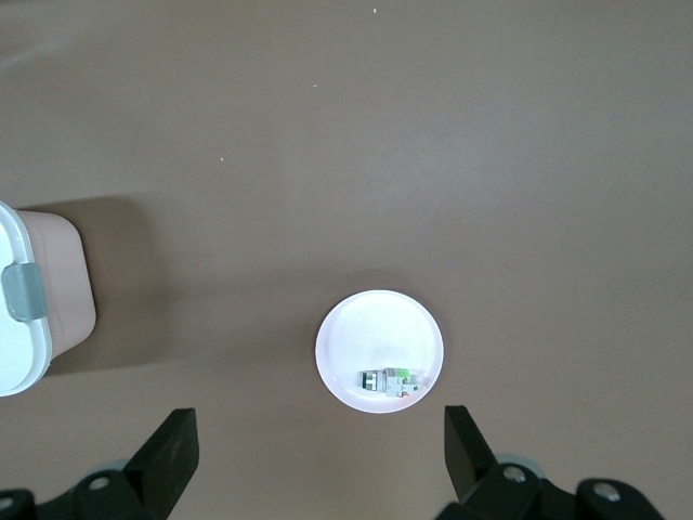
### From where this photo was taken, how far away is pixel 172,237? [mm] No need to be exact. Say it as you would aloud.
Six hundred eleven millimetres

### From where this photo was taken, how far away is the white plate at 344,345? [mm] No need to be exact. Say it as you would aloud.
Six hundred fifteen millimetres

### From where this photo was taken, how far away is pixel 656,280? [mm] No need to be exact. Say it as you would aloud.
Five hundred ninety-four millimetres

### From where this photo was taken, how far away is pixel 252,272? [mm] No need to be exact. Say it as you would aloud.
Six hundred fourteen millimetres

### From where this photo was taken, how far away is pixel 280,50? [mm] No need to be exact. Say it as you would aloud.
Five hundred seventy-five millimetres

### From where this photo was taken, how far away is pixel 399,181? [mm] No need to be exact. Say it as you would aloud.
Five hundred ninety-two millimetres

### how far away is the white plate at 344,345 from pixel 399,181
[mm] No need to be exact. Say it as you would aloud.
Two hundred forty-eight millimetres

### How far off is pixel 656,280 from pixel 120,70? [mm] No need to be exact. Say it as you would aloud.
Eight hundred eighteen millimetres

